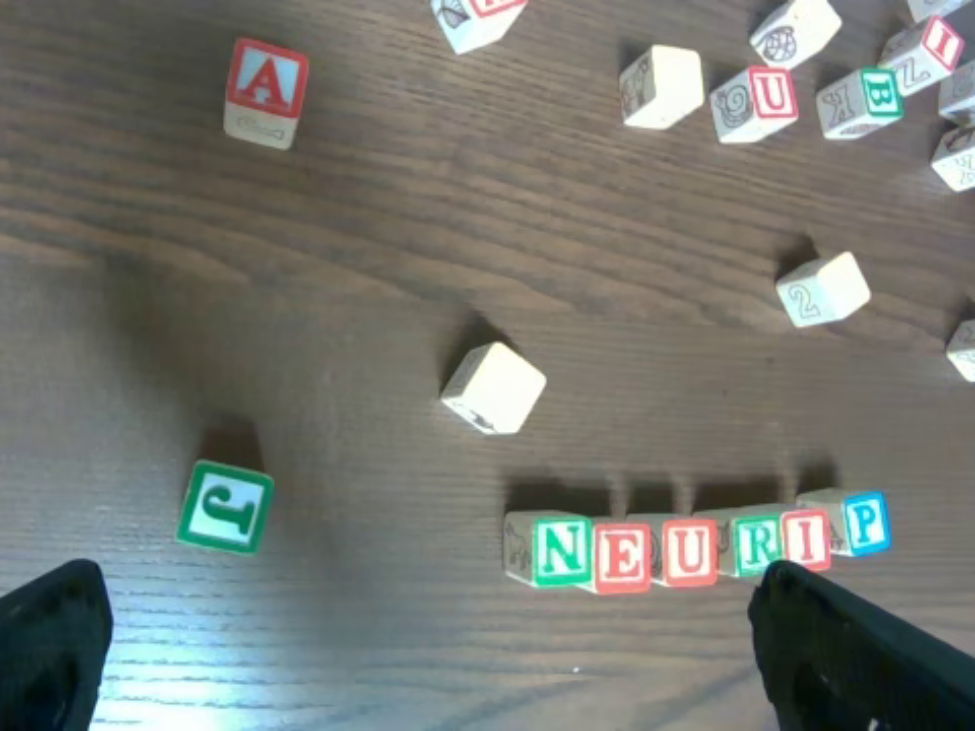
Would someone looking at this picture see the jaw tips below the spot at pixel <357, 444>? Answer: yes
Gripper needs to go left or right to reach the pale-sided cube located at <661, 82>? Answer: right
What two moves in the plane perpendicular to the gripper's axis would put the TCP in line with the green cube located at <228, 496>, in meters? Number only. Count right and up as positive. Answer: [-0.073, -0.081]
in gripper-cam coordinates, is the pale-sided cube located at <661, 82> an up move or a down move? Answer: up
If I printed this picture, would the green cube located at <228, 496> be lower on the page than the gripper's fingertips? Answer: no
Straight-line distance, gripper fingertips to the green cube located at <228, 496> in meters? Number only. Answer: 0.170
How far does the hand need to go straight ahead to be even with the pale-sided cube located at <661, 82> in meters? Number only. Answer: 0.293
